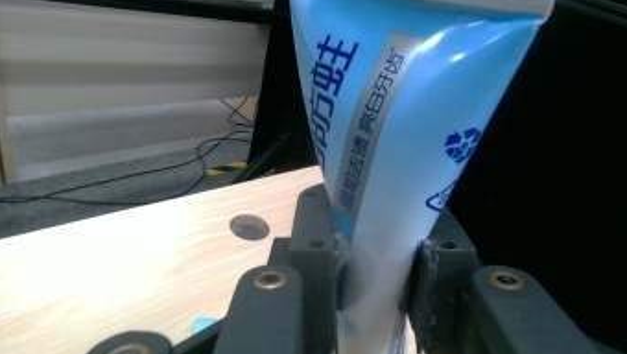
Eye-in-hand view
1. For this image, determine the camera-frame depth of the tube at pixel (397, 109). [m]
0.07 m
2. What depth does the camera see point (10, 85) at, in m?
1.23 m
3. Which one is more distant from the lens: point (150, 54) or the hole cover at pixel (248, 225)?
Point (150, 54)
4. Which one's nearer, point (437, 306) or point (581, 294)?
Point (437, 306)
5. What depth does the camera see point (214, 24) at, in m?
1.61 m
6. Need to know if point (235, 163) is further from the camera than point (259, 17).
Yes
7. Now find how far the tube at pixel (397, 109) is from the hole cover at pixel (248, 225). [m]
0.45 m
